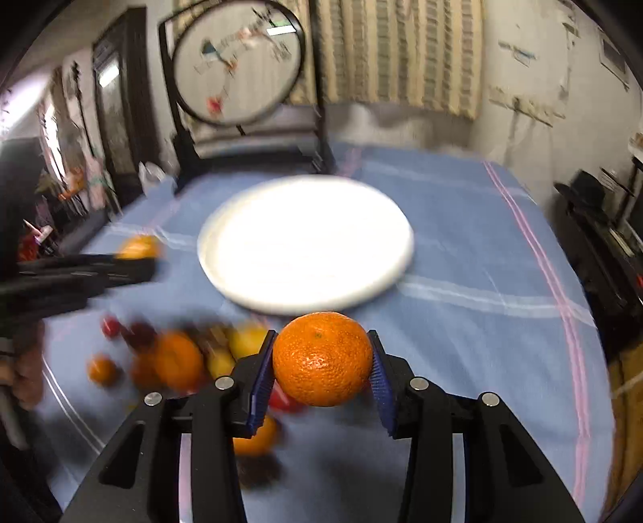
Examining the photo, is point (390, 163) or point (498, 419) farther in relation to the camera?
point (390, 163)

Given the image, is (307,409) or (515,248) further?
(515,248)

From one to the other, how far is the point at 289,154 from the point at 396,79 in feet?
2.228

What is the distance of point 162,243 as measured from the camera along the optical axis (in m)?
0.348

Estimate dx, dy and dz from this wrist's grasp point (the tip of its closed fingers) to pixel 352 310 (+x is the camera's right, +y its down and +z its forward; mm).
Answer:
(28, 0, 111)

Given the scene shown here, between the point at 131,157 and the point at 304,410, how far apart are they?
178.2cm

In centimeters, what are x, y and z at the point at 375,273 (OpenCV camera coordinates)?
(5.6, 0.0, 25.8)

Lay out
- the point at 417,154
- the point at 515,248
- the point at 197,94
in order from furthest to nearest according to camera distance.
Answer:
the point at 417,154
the point at 197,94
the point at 515,248

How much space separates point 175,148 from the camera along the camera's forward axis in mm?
448

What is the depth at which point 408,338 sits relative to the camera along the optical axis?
212 millimetres

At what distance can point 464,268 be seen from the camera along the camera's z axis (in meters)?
0.270

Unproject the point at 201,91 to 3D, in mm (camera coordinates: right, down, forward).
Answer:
(-251, -376, 362)

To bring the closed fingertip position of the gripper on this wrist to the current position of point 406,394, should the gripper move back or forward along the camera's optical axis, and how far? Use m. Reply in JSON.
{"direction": "back", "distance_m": 0.057}

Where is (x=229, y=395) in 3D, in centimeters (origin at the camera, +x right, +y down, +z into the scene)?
(-3.0, 3.9, 6.9)

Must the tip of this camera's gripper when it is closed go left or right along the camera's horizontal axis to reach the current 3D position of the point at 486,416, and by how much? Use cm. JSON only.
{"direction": "right", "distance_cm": 4.8}

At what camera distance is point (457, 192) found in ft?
1.339

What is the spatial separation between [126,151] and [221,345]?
173.9 cm

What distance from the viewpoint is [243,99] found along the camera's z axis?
0.378m

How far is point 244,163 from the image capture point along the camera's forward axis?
47.6cm

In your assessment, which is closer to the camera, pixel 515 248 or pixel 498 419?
pixel 498 419

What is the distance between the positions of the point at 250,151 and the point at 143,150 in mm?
1290

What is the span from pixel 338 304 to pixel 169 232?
1.101ft

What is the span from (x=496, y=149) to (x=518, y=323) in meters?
1.018

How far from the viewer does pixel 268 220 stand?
354 mm

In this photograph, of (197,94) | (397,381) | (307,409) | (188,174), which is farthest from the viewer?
(188,174)

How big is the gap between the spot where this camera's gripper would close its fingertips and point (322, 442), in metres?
0.092

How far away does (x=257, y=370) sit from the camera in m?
0.085
